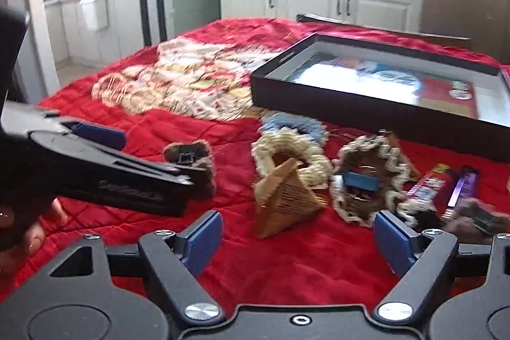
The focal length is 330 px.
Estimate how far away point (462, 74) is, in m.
0.47
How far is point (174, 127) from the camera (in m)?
0.35
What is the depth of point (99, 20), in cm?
242.3
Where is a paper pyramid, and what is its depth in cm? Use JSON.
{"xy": [285, 201], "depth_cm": 22.2}
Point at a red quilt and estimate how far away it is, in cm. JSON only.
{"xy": [325, 261], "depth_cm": 20.5}
